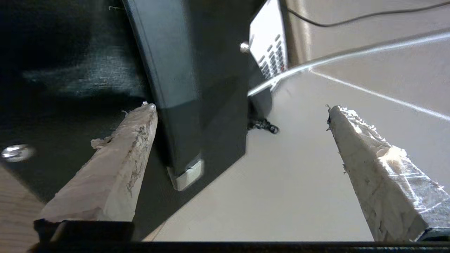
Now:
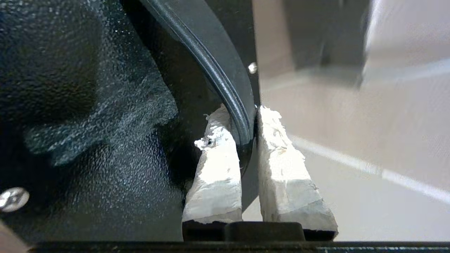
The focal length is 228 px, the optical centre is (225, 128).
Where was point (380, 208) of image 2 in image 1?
out of view
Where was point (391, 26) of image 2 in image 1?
out of view
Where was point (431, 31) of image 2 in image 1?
out of view
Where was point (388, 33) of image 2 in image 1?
out of view
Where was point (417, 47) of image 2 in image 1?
out of view
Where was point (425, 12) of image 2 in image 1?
out of view
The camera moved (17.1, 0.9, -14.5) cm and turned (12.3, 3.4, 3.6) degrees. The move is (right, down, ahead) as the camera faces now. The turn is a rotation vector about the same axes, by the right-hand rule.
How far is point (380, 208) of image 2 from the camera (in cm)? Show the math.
In image 1: out of view, so can't triangulate
Estimated depth ≈ 39.7 cm
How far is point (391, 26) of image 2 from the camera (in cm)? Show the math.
In image 1: out of view, so can't triangulate
Estimated depth ≈ 21.0 cm
